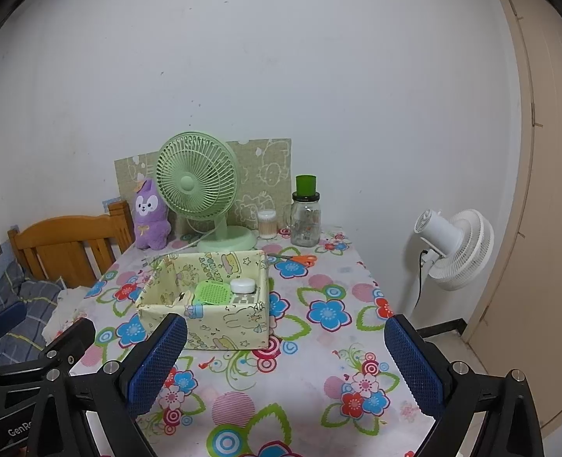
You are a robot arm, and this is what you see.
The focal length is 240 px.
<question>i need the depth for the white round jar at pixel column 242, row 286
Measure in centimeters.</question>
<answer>40.3</answer>
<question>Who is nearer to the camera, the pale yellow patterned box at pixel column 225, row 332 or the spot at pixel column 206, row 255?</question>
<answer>pale yellow patterned box at pixel column 225, row 332</answer>
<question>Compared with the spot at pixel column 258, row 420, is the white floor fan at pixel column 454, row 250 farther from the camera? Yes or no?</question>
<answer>Yes.</answer>
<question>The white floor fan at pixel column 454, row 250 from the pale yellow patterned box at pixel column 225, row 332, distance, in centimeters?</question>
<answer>70.8</answer>
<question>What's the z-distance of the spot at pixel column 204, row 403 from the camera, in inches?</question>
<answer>9.7</answer>
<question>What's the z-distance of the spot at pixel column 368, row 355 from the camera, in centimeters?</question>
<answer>31.5</answer>
